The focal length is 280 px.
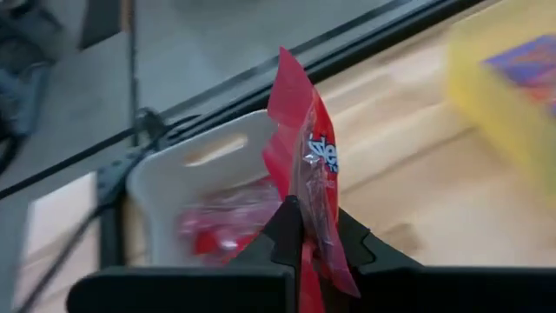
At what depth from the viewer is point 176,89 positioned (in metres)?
1.738

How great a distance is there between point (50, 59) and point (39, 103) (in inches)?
20.36

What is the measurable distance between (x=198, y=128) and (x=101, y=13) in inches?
120.06

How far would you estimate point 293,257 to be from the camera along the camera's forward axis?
6.2 cm

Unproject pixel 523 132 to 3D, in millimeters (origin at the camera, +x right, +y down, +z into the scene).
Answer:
(209, -23, 240)

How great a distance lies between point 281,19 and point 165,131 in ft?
5.663

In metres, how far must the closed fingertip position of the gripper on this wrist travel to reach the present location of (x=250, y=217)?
0.152

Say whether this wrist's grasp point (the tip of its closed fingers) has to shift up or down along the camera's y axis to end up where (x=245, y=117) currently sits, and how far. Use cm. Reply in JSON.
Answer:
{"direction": "up", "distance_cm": 5.2}

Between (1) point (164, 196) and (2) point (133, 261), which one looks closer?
(1) point (164, 196)

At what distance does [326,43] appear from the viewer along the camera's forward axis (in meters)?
1.582

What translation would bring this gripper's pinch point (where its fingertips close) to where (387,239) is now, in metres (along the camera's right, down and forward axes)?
(0.077, 0.047, 0.120)

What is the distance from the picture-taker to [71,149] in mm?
1712

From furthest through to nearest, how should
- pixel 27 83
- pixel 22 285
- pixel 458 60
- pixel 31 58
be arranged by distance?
pixel 31 58
pixel 27 83
pixel 22 285
pixel 458 60

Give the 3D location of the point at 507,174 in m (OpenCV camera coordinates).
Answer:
(0.187, 0.012, 0.229)

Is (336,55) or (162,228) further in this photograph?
(336,55)

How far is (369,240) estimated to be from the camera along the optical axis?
0.230 ft

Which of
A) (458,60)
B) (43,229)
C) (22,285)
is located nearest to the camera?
(458,60)

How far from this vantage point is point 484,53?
27.2 cm

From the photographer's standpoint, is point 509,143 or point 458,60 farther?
point 458,60

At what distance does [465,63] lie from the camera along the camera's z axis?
27.1 cm

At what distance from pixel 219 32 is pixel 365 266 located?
211.5cm

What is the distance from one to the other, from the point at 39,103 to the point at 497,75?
2751 millimetres

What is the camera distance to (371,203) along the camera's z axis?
24.7cm

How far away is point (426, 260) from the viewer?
0.214 m

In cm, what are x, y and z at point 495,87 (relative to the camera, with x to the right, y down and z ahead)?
(20.6, -6.9, 26.6)

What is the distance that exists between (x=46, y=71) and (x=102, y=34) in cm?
55.1

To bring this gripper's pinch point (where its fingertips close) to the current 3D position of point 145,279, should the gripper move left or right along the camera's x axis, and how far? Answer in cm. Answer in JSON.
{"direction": "left", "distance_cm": 2.7}
